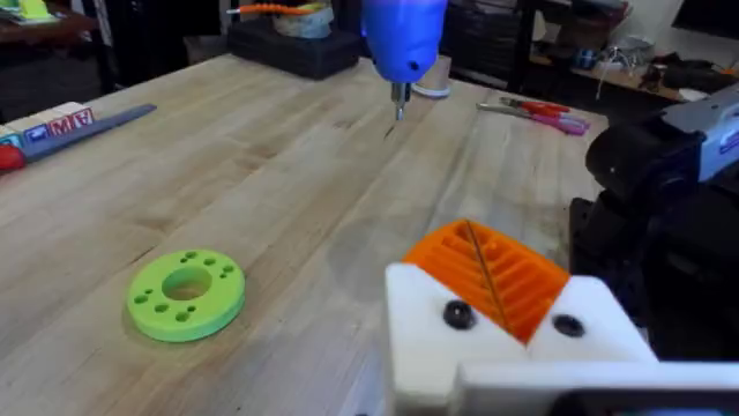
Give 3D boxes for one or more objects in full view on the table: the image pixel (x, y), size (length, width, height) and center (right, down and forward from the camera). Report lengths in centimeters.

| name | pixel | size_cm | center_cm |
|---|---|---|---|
| green plastic disc | [181, 296] | [8.4, 8.4, 1.9] | [-14.7, 7.3, 34.1] |

